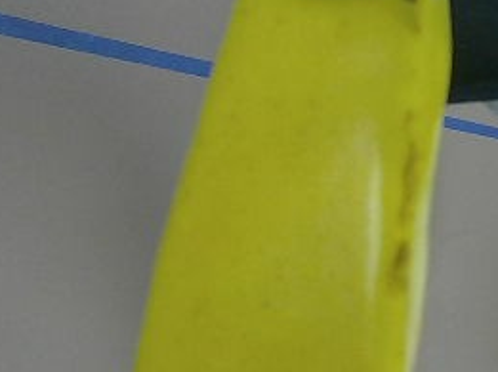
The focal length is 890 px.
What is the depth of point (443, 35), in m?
0.14
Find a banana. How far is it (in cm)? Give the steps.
Pixel: (281, 313)
Edge pixels: (162, 239), (424, 269)
Apparent span = √((424 - 162)² + (269 - 239)²) = 264 px
Physical span ≈ 3.8 cm
Depth = focal length · physical span / apparent span = 890 · 3.8 / 264 = 12.8 cm
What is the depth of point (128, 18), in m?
0.48
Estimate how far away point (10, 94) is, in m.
0.43
